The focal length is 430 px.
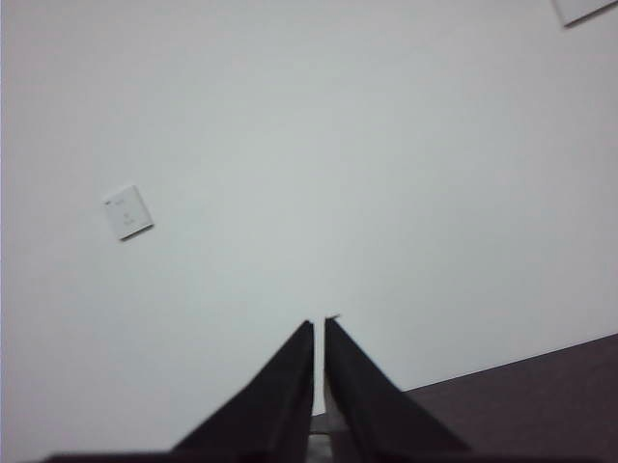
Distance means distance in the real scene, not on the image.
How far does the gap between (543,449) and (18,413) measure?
107.8 centimetres

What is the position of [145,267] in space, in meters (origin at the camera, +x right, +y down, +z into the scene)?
(-0.349, 0.077, 0.890)

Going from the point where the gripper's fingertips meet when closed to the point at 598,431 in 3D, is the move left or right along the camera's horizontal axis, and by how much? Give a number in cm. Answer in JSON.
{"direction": "right", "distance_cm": 33.4}

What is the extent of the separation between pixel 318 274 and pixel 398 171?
0.241 m

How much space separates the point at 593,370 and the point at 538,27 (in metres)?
0.541

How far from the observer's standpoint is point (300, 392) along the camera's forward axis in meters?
0.091

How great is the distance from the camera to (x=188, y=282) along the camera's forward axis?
2.863 ft

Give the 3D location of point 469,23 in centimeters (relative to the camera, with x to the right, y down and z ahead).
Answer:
(25.7, -34.7, 73.4)

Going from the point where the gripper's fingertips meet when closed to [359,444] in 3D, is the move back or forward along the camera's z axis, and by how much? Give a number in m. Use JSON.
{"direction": "back", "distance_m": 0.051}

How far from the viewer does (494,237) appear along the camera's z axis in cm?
73.6

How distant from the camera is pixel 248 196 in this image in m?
0.837

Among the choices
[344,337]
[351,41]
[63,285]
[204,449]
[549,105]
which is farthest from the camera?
[63,285]

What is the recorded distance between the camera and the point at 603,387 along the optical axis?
0.592 m

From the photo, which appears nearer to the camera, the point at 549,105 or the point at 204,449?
the point at 204,449

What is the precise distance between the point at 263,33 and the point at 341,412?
0.840m

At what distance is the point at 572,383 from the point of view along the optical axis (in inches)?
24.68

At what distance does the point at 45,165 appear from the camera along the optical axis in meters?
0.918

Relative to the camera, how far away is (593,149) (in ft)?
2.287

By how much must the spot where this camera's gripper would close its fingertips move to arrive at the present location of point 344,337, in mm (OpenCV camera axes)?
(6, -3, -15)

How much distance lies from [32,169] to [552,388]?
105.0 cm

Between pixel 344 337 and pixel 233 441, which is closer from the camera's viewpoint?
pixel 233 441

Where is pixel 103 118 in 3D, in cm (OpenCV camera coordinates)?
(-43.2, -22.7, 88.8)

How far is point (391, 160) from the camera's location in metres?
0.775

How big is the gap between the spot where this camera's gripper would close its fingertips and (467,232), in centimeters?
67.6

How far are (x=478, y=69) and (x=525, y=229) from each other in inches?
10.95

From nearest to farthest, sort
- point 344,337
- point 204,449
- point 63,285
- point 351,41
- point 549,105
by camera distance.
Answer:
point 204,449
point 344,337
point 549,105
point 351,41
point 63,285

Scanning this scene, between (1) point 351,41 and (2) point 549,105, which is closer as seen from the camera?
(2) point 549,105
